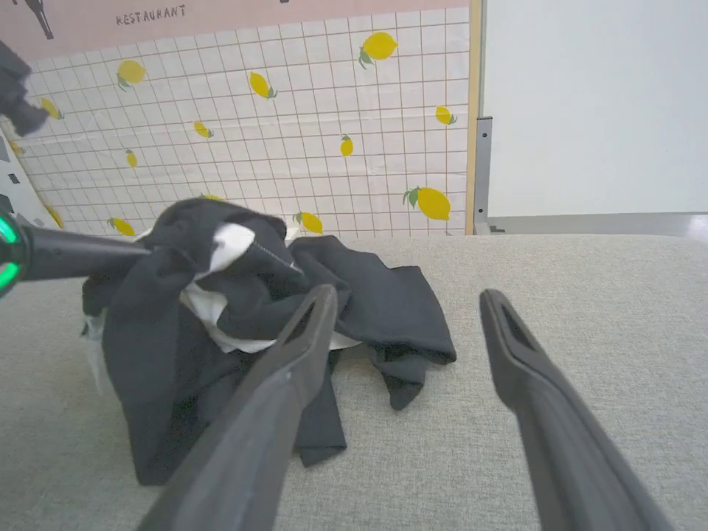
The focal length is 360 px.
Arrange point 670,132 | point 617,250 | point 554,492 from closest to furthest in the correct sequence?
point 554,492 < point 617,250 < point 670,132

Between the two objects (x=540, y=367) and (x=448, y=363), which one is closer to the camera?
(x=540, y=367)

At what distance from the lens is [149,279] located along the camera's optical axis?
188mm

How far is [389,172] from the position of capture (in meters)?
0.91

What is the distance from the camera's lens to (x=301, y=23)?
778mm

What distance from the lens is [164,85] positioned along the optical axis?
0.91m

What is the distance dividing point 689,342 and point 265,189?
94.6cm

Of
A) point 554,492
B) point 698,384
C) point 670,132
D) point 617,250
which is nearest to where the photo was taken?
point 554,492

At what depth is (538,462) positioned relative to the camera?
65 millimetres

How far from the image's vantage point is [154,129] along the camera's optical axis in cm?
98.4

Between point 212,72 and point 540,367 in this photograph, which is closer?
point 540,367

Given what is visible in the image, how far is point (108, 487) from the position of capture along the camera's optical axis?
0.22 m

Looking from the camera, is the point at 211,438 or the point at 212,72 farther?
the point at 212,72

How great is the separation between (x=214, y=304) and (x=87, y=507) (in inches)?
5.07

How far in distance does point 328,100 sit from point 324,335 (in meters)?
0.85

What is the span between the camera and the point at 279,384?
0.08 metres

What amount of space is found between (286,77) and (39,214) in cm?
95.9

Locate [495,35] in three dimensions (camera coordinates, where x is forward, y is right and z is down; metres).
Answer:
(0.850, 0.348, -0.569)

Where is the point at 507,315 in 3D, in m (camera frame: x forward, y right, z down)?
(0.093, 0.041, 0.013)

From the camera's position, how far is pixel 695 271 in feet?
1.05

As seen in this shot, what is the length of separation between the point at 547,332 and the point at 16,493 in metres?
0.36

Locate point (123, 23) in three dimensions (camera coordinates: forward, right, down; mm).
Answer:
(859, -525, -551)

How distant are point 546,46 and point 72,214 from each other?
4.749 ft
